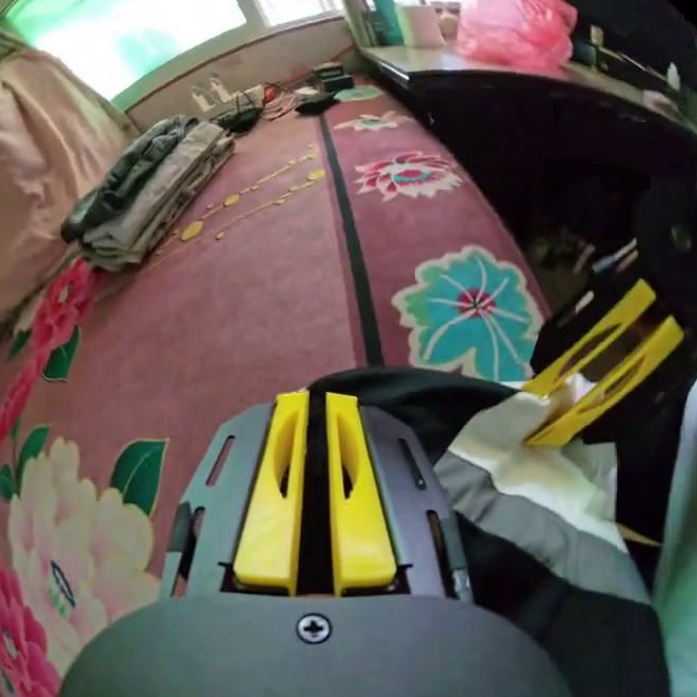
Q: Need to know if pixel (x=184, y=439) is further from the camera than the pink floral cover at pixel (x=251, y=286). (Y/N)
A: N
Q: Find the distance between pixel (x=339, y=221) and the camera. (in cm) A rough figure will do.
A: 39
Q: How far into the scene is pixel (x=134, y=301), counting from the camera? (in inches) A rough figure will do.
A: 17
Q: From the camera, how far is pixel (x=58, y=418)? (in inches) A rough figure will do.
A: 15
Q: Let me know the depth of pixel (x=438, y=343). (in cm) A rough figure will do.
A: 28
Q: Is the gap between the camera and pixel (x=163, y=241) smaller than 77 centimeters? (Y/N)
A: Y
